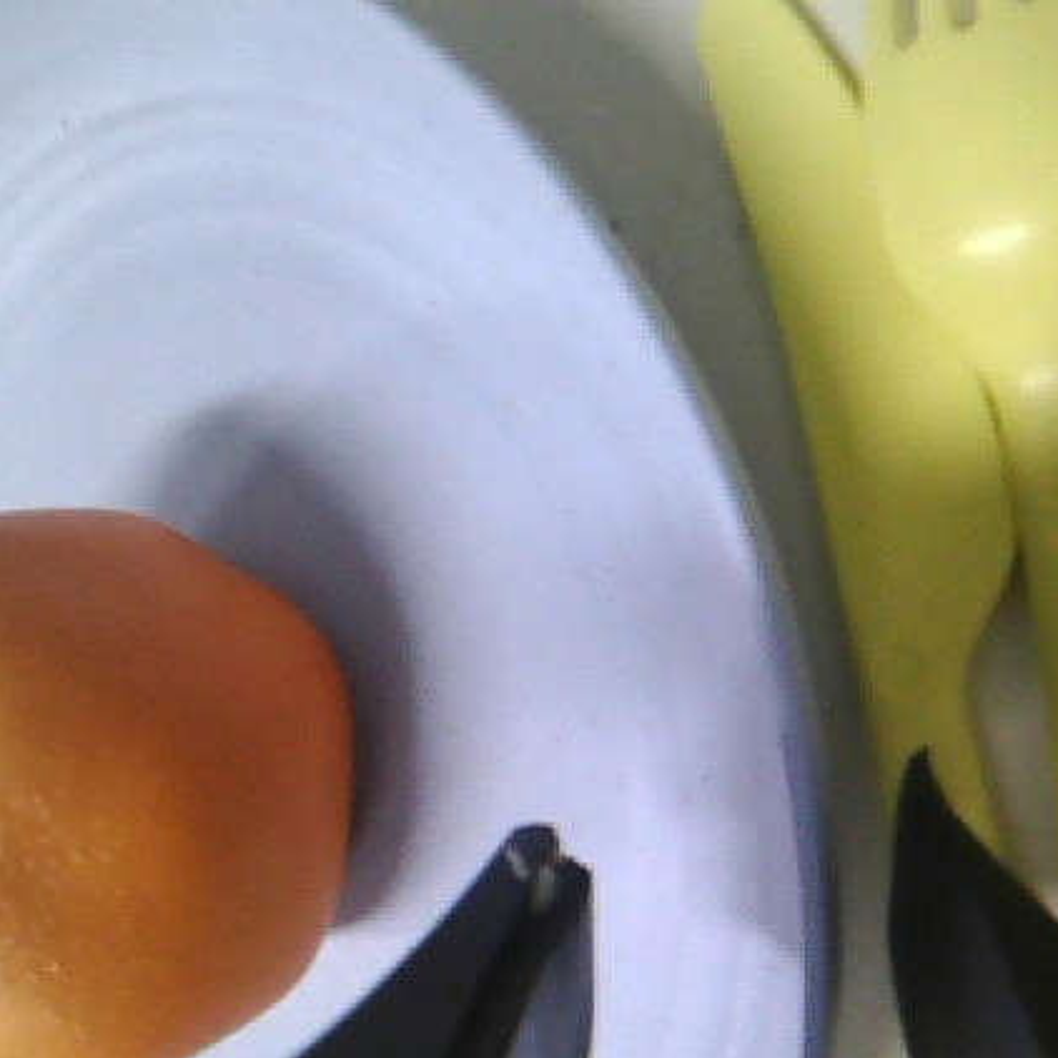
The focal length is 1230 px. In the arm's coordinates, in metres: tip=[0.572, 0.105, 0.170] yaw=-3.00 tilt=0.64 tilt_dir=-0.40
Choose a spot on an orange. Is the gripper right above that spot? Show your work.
Orange: at (134, 753)
Where the gripper would land: (863, 846)
Error right in the image ≈ -0.065 m
Error up in the image ≈ 0.013 m
Image right, in the arm's axes = (cos(yaw), sin(yaw)) = (cos(-3.00), sin(-3.00)) = (-0.990, -0.141)
Image up, in the arm's axes = (-sin(yaw), cos(yaw)) = (0.141, -0.990)
Move = error right × image right + error up × image up = -0.065 × (-0.990, -0.141) + 0.013 × (0.141, -0.990) = (0.066, -0.004) m
Target = tip + move = (0.572, 0.105) + (0.066, -0.004) = (0.638, 0.101) m
Length of the move = √(0.066² + (-0.004)²) = 0.066 m
Lined up (within 0.02 m)? 0.066 ≥ 0.02, so no
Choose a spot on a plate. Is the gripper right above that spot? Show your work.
Plate: at (256, 287)
Where the gripper would land: (863, 846)
Error right in the image ≈ -0.089 m
Error up in the image ≈ 0.071 m
Image right, in the arm's axes = (cos(yaw), sin(yaw)) = (cos(-3.00), sin(-3.00)) = (-0.990, -0.141)
Image up, in the arm's axes = (-sin(yaw), cos(yaw)) = (0.141, -0.990)
Move = error right × image right + error up × image up = -0.089 × (-0.990, -0.141) + 0.071 × (0.141, -0.990) = (0.098, -0.058) m
Target = tip + move = (0.572, 0.105) + (0.098, -0.058) = (0.670, 0.047) m
Length of the move = √(0.098² + (-0.058)²) = 0.114 m
Lined up (within 0.02 m)? 0.114 ≥ 0.02, so no
